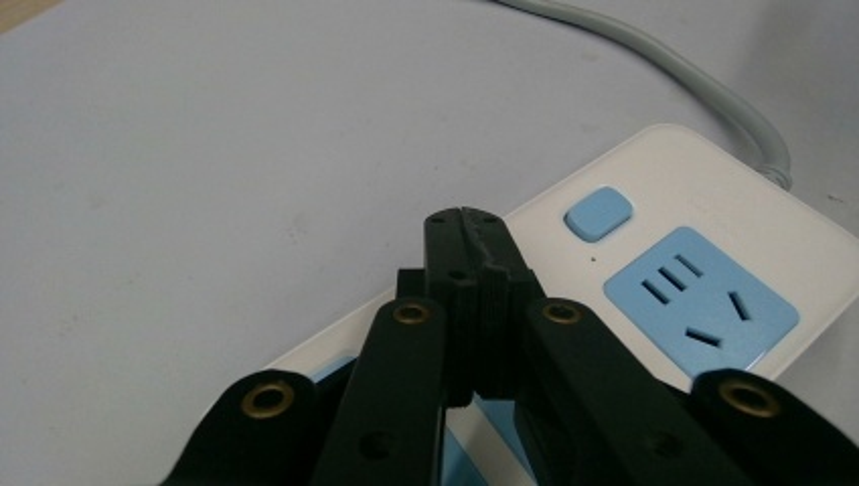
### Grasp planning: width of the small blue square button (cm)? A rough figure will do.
1 cm.

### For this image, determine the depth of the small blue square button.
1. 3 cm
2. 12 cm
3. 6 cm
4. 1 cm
2.

